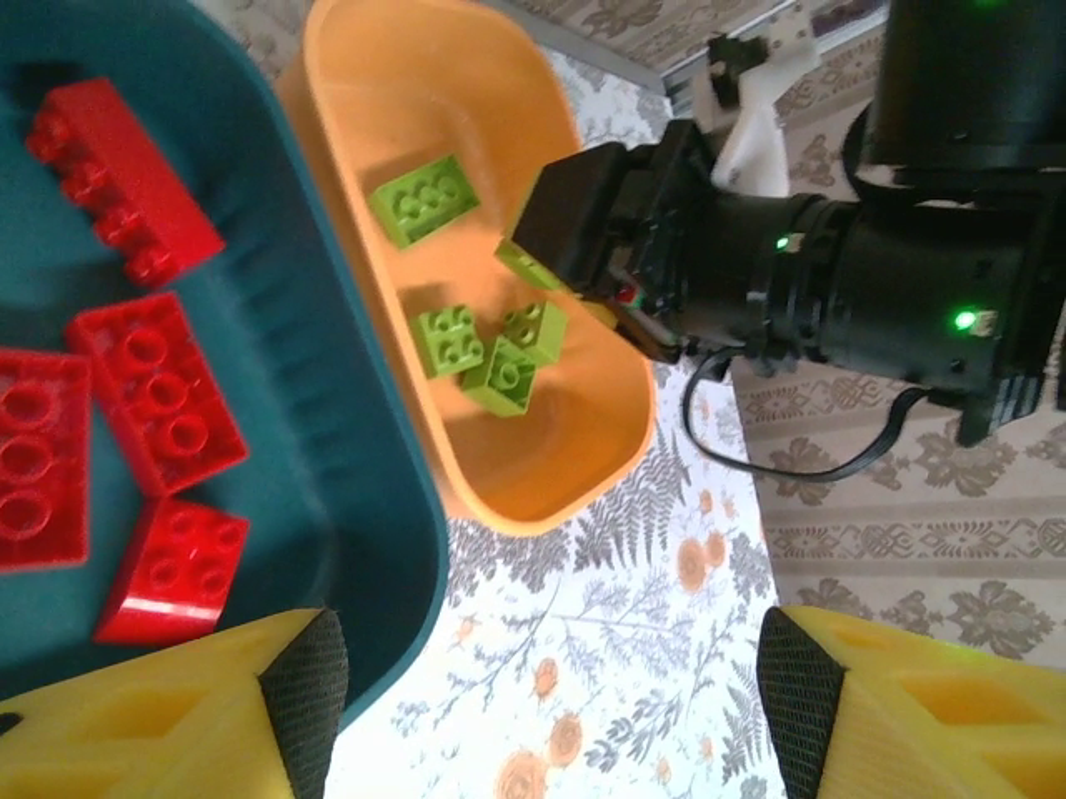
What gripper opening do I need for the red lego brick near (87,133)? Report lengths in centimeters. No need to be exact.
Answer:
3
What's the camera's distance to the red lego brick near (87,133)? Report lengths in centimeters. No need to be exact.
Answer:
21
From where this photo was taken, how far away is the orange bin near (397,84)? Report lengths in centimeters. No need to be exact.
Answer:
33
